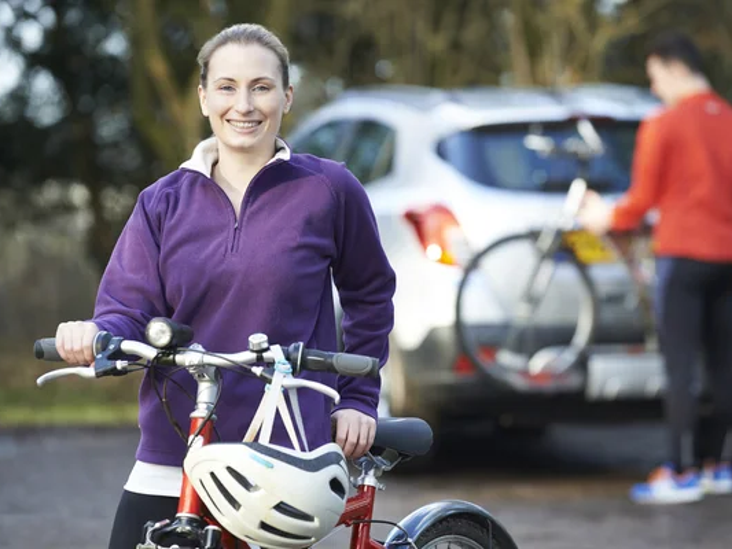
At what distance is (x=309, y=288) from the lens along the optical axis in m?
4.87

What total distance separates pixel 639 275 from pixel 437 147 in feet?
4.12

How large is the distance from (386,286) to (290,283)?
43cm

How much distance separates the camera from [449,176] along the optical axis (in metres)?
11.7

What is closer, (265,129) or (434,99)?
(265,129)

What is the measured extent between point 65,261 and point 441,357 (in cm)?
1933

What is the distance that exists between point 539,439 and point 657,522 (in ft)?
14.9

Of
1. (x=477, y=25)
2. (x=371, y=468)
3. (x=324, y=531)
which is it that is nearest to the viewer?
(x=324, y=531)

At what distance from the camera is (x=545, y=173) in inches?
461

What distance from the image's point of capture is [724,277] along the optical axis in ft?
37.4

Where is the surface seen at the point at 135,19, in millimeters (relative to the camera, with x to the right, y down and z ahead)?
(-2289, -2528, 22422)

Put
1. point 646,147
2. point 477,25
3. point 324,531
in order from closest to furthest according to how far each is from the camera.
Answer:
point 324,531
point 646,147
point 477,25

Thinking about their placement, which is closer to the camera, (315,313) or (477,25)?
(315,313)

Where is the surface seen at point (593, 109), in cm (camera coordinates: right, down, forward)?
(122, -89, 1211)

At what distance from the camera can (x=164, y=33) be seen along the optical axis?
26268mm

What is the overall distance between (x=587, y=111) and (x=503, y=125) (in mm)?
510

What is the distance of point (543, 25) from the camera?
23157 millimetres

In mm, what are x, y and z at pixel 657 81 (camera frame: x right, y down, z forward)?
(1500, -994, 11625)

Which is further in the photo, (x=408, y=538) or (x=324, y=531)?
(x=408, y=538)

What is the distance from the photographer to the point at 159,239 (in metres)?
4.91

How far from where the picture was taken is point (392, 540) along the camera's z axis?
5.33 m

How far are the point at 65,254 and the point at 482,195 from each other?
19.5 meters

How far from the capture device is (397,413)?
1163 centimetres
